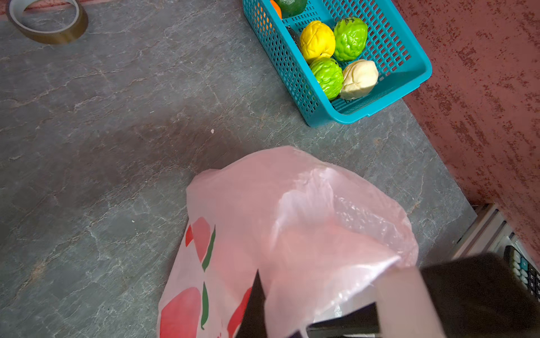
Q1. I want to know how far the tape roll at pixel x=48, y=23 is from the camera. Roughly is fine.
A1. Maybe 301 millimeters.

Q2. Give the depth of pixel x=314, y=112 relative to the camera. Roughly is fine.
A2. It's roughly 325 millimeters from the lens.

Q3. Checking: how far is the teal basket at pixel x=392, y=97 from my camera right now? Roughly is fine.
A3. The camera is 309 millimeters from the teal basket at pixel x=392, y=97.

Q4. Which is the more distant of pixel x=163, y=235 and pixel x=173, y=116?
A4. That's pixel x=173, y=116.

Q5. Given pixel x=279, y=108 and pixel x=434, y=121, return the one farther from the camera.
A5. Farther: pixel x=434, y=121

